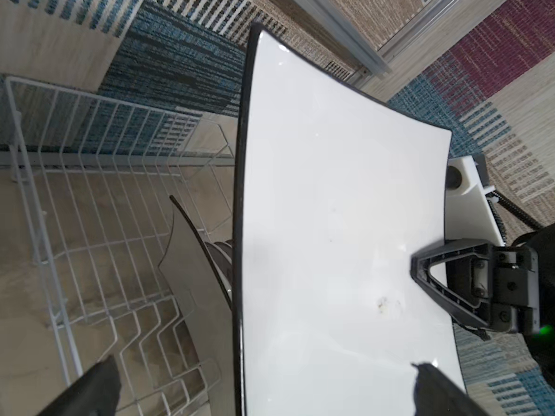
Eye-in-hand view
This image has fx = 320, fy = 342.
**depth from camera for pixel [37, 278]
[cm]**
35.9

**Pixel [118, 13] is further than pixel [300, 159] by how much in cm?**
20.8

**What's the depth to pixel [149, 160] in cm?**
58.6

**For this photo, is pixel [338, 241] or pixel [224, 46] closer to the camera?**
pixel [338, 241]

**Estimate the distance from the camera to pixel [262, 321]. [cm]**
13.2

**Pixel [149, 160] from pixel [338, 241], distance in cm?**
50.7

